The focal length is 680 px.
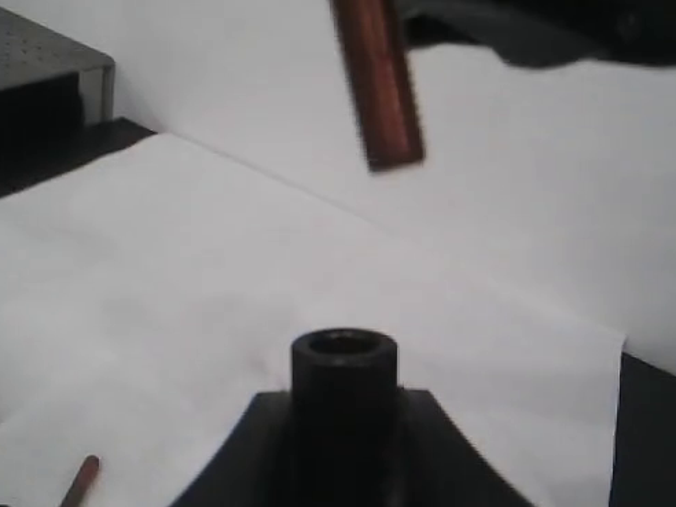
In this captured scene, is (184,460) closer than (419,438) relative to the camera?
No

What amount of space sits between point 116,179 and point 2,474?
35.8cm

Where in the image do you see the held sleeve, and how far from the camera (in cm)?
(345, 364), 10.2 cm

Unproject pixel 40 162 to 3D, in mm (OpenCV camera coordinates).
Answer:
(-302, -92, 691)

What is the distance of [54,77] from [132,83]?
9.8 cm

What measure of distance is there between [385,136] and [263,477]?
56 mm

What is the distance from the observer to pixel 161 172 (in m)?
0.729

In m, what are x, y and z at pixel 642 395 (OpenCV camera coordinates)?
(0.281, 0.131, 0.633)

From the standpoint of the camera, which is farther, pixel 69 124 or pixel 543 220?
pixel 69 124

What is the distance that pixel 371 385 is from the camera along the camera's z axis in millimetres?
103

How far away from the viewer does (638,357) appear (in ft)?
2.269

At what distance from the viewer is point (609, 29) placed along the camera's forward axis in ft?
0.403

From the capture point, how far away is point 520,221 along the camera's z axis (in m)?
0.682

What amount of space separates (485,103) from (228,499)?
605 mm

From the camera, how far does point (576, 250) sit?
671mm

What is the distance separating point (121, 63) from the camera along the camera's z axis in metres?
0.801

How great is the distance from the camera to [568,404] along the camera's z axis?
58.9 centimetres

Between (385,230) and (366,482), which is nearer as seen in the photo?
(366,482)
